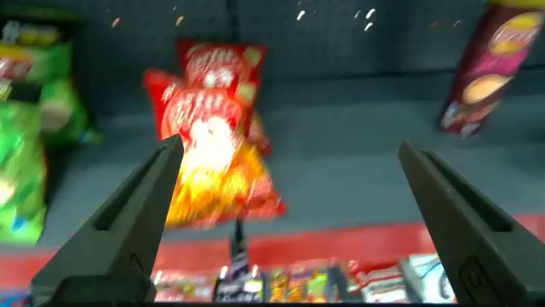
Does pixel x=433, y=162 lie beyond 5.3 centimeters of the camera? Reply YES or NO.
YES
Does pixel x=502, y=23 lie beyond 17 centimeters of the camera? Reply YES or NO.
YES
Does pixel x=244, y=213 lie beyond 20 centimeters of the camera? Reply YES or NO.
YES
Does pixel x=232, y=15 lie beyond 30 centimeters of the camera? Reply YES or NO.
YES
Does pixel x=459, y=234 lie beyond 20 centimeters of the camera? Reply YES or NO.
NO
